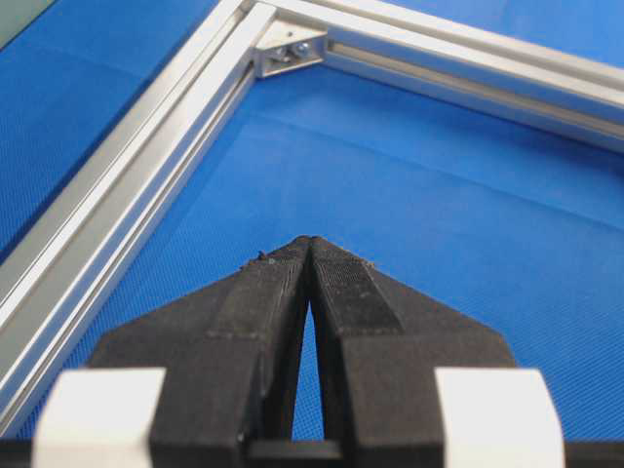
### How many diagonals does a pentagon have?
Five

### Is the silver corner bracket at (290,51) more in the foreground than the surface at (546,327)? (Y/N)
N.

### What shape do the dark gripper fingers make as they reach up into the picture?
They taper inward to a narrow point, a bit like an upside-down V.

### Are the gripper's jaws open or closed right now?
They look closed, with their tips meeting in the middle.

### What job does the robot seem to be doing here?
No clear task; it's holding nothing over an empty blue surface.

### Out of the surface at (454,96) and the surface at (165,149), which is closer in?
The surface at (165,149).

